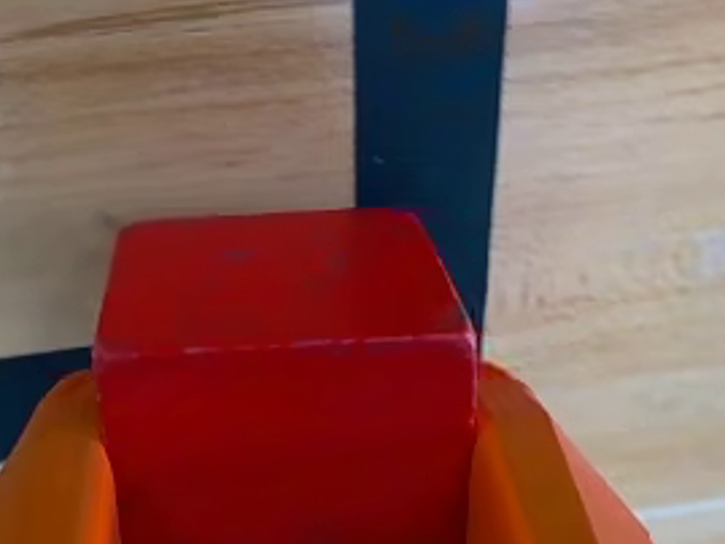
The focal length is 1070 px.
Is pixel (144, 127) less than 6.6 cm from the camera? No
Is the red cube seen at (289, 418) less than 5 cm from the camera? No
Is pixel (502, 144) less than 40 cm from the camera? Yes
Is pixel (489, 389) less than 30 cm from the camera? Yes
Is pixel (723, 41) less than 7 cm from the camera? No
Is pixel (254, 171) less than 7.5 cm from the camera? No
